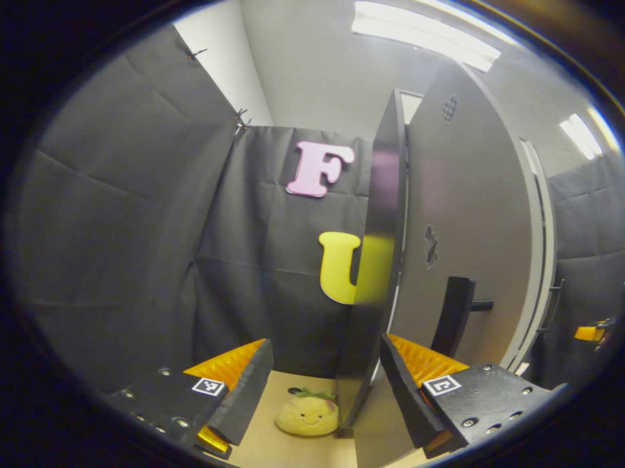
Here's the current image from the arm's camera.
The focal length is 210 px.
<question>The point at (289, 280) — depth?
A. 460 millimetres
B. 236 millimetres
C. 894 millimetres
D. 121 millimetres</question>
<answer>C. 894 millimetres</answer>
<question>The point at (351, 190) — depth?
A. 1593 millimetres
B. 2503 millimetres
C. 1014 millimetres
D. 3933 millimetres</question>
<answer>C. 1014 millimetres</answer>
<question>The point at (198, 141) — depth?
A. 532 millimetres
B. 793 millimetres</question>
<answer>B. 793 millimetres</answer>
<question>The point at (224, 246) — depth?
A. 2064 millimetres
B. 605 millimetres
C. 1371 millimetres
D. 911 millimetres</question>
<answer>D. 911 millimetres</answer>
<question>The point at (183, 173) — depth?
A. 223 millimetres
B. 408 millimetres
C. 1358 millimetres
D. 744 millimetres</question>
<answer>D. 744 millimetres</answer>
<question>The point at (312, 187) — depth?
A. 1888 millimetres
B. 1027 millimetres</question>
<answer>B. 1027 millimetres</answer>
